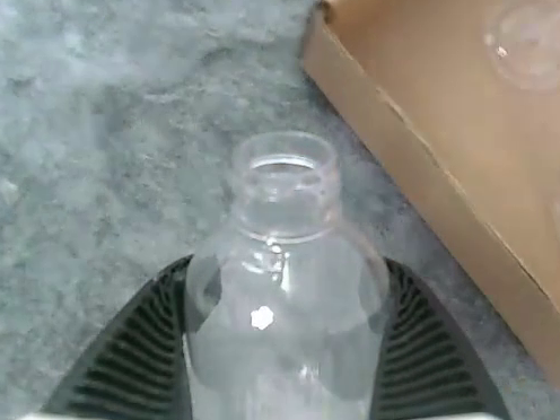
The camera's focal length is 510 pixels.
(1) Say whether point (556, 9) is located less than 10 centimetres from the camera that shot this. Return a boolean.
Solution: false
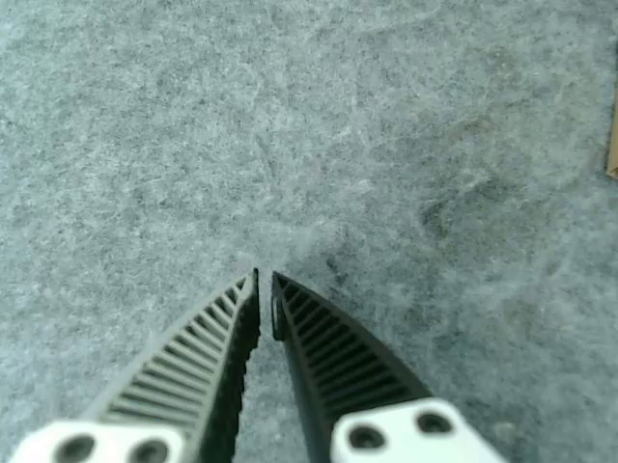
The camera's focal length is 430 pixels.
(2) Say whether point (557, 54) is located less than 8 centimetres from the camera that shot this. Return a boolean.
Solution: false
